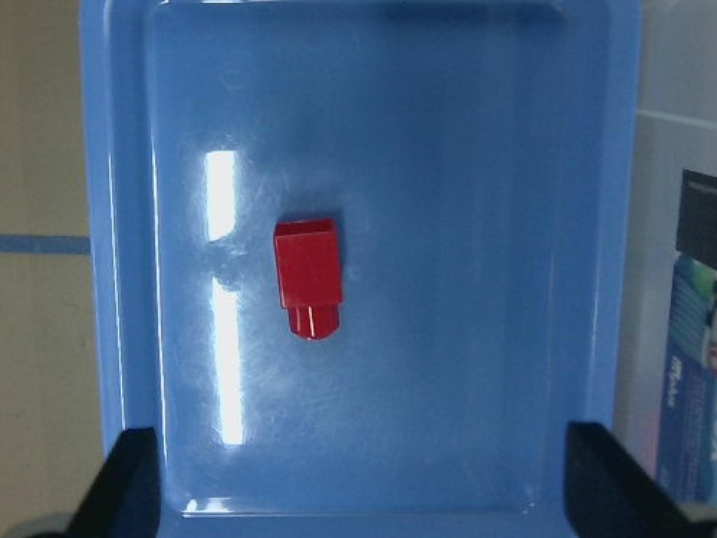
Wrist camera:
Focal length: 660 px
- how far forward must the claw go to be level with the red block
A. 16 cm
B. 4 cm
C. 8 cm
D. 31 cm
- A.
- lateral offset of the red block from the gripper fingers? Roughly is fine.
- left: 1 cm
